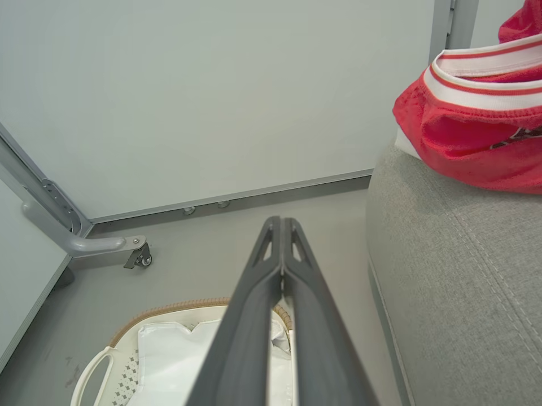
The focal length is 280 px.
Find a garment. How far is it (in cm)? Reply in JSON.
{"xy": [494, 110], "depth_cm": 18.2}
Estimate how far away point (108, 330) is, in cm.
62.6
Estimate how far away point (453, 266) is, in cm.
23.0
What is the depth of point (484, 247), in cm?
21.5
